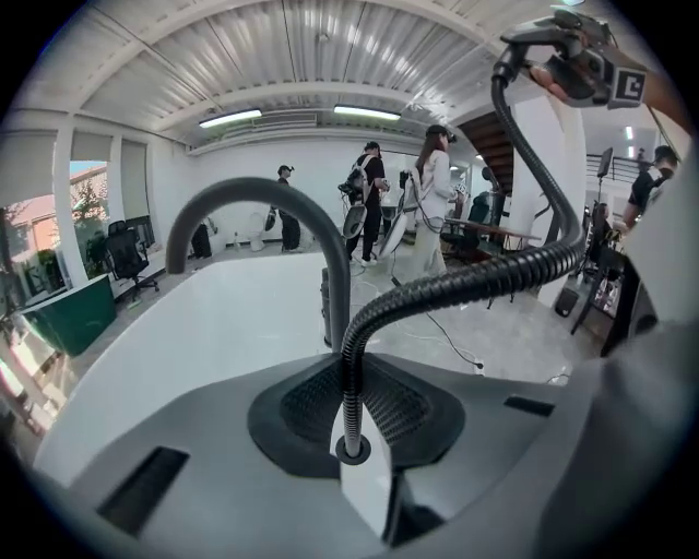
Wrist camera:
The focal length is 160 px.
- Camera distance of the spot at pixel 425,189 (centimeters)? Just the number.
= 120
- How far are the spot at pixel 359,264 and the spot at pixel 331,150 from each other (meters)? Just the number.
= 2.89
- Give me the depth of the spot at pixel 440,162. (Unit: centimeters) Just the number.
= 105
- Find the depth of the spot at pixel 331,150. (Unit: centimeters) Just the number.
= 323
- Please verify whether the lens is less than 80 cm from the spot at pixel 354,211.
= No.
